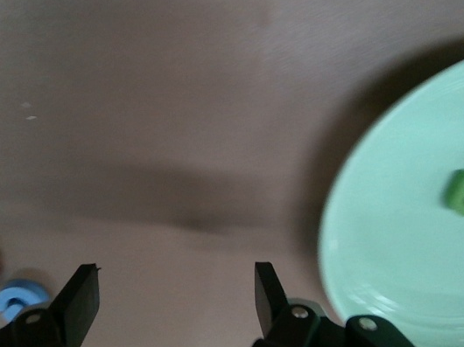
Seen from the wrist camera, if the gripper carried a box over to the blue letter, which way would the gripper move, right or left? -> left
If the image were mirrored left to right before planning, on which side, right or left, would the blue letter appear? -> right
